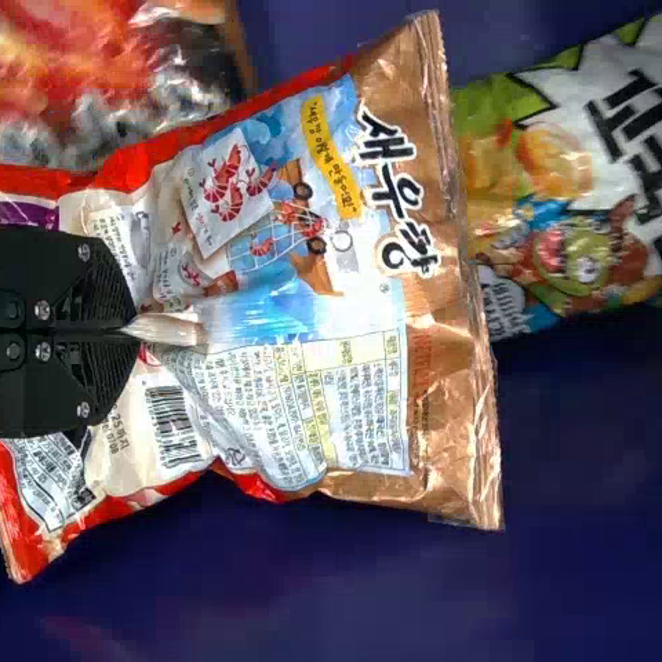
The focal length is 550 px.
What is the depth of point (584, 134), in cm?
26.9
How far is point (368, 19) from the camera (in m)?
0.298
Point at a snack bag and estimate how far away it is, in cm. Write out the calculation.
Location: (606, 155)
Endpoints: (589, 44), (635, 302)
Size in the image = √((635 − 589)² + (302 − 44)²) = 262 px
Real size ≈ 13.7 cm
Distance = focal length × real size / size in the image = 550 × 13.7 / 262 = 28.8 cm
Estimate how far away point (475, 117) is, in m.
0.280
